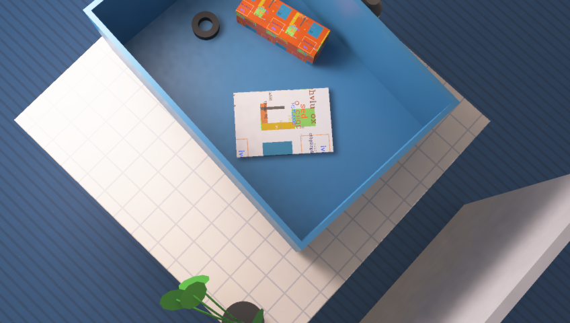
Question: please estimate depth for the book at (x=283, y=122)
Use metres.
Answer: 1.34

Question: How far is the spot at pixel (x=349, y=184) from me, looking through this camera in metres?
Answer: 1.34

Question: Between the box at (x=284, y=27) and the spot at pixel (x=409, y=31), which is further from where the shot was taken?
Answer: spot at pixel (x=409, y=31)

Question: I'm trying to figure out if the spot at pixel (x=347, y=147) or the spot at pixel (x=513, y=132) is closer to the camera. Which?
Answer: spot at pixel (x=347, y=147)

